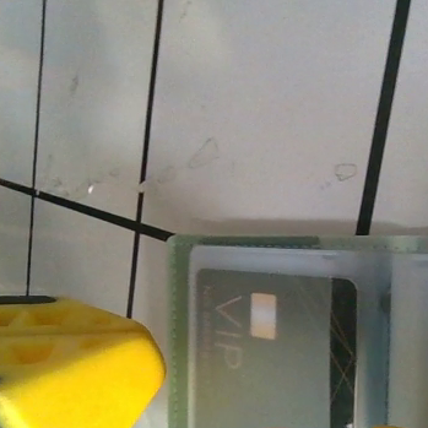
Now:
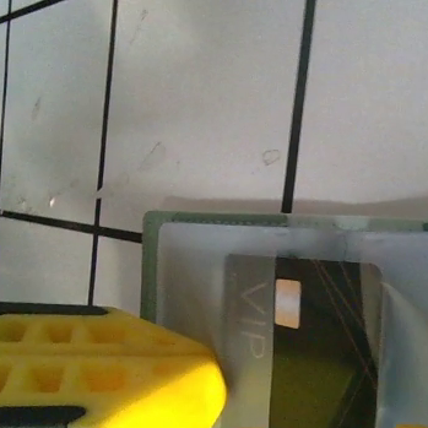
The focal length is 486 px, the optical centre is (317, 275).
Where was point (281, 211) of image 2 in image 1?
[353, 236]
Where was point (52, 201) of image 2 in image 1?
[90, 188]
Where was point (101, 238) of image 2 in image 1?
[142, 235]
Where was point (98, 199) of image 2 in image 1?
[141, 192]
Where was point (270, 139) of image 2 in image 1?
[343, 150]
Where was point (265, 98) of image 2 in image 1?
[340, 102]
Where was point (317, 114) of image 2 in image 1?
[403, 128]
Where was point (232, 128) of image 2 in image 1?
[297, 132]
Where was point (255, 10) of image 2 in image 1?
out of view
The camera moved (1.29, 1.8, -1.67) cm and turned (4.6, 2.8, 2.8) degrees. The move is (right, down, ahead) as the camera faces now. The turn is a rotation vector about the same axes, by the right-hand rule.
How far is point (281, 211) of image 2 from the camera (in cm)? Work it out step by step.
In image 1: (353, 236)
Lens distortion: small
With the camera's turn undone = (353, 236) rotated by (-4.6, -2.8, -2.8) degrees = (328, 274)
Shift in y = 274 − 211 = 63 px
Pixels from centre = 274 − 275 = -1 px
Depth = (focal length × move down − pixels from centre × move ahead) / shift = (486 × 1.8 − (-1) × (-1.67)) / 63 = (874.8 − 1.67) / 63 = 873.13 / 63 = 13.9 cm
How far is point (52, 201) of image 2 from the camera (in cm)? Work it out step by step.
In image 1: (90, 188)
Lens distortion: small
With the camera's turn undone = (90, 188) rotated by (-4.6, -2.8, -2.8) degrees = (60, 238)
Shift in y = 238 − 201 = 37 px
Pixels from centre = 238 − 275 = -37 px
Depth = (focal length × move down − pixels from centre × move ahead) / shift = (486 × 1.8 − (-37) × (-1.67)) / 37 = (874.8 − 61.79) / 37 = 813.01 / 37 = 22.0 cm
